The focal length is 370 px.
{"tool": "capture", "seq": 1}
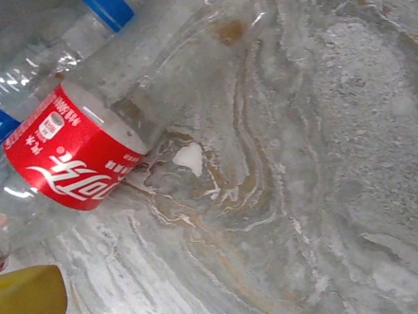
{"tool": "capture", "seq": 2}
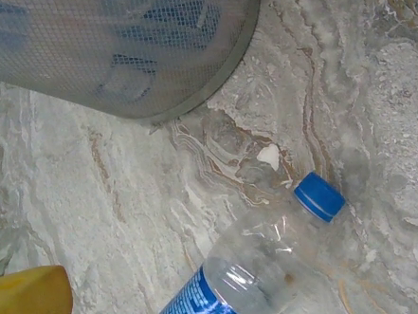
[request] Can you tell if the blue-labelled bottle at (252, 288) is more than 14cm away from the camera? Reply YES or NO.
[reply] YES
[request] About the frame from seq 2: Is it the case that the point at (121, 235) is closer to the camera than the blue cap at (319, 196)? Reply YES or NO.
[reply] NO
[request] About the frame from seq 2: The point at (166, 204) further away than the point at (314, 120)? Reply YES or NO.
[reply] YES
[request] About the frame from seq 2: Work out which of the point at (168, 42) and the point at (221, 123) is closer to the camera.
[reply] the point at (168, 42)
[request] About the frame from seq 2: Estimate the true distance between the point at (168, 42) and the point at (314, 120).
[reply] 12.5cm
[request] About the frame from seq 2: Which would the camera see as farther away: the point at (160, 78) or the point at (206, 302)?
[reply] the point at (160, 78)
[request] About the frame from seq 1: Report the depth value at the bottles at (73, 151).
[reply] 19.3cm
